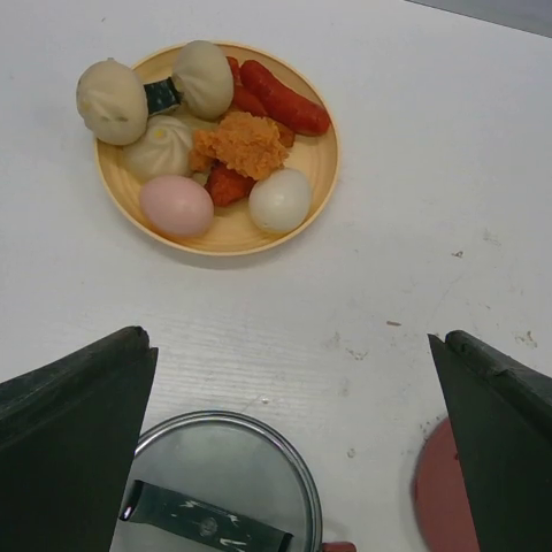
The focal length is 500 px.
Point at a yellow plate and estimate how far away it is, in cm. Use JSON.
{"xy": [231, 238], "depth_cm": 40.6}
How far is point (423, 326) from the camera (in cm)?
42.3
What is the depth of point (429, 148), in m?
0.477
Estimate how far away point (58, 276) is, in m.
0.379
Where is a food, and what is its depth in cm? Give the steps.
Location: (109, 94)
Edge pixels: (80, 114), (144, 92)
Size in the image = √((144 - 80)² + (114 - 92)²) = 68 px
True size ≈ 4.8 cm
Distance from the camera = focal length · true size / size in the image = 500 · 4.8 / 68 = 35.3 cm
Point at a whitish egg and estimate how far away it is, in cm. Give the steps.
Location: (174, 198)
Edge pixels: (140, 205), (212, 205)
Size in the image = 212 - 140 = 72 px
True size ≈ 5.3 cm
Distance from the camera = focal length · true size / size in the image = 500 · 5.3 / 72 = 36.8 cm
